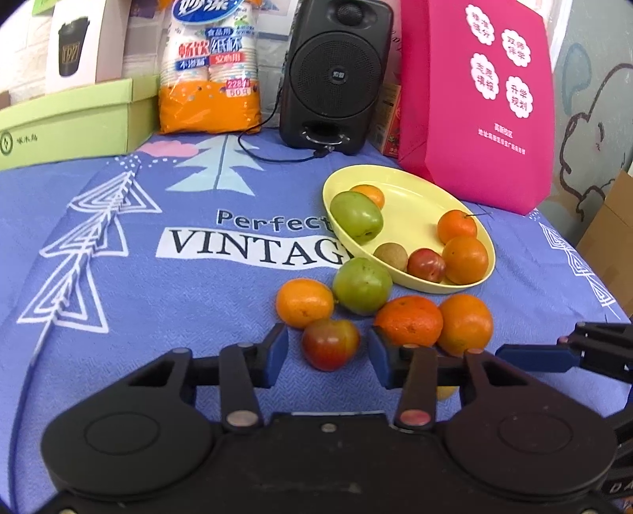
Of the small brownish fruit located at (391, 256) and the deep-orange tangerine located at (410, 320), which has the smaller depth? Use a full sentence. Between the deep-orange tangerine located at (410, 320) and the small brownish fruit located at (391, 256), the nearer to the camera turns out to be the deep-orange tangerine.
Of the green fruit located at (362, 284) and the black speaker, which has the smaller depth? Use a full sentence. Between the black speaker and the green fruit located at (362, 284), the nearer to the camera turns out to be the green fruit.
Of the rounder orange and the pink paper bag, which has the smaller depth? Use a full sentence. Between the pink paper bag and the rounder orange, the nearer to the camera turns out to be the rounder orange.
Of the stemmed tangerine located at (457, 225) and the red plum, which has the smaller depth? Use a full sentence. Between the red plum and the stemmed tangerine located at (457, 225), the nearer to the camera turns out to be the red plum.
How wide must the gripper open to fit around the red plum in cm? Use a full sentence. The breadth of the red plum is about 3.1 cm.
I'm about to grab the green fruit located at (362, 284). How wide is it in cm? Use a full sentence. In reality, the green fruit located at (362, 284) is 3.4 cm wide.
